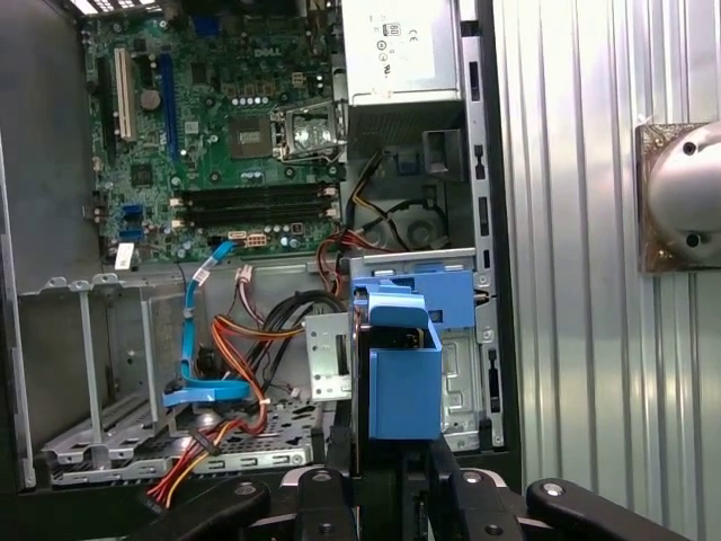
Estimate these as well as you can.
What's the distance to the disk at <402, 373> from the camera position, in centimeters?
12.2 centimeters
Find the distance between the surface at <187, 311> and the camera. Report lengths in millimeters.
385 millimeters
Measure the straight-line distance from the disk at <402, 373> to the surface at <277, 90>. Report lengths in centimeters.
39.5 centimeters
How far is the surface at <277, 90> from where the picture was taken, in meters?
0.442 meters
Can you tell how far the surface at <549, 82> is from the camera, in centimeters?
47.4 centimeters
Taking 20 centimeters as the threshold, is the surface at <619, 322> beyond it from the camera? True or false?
true
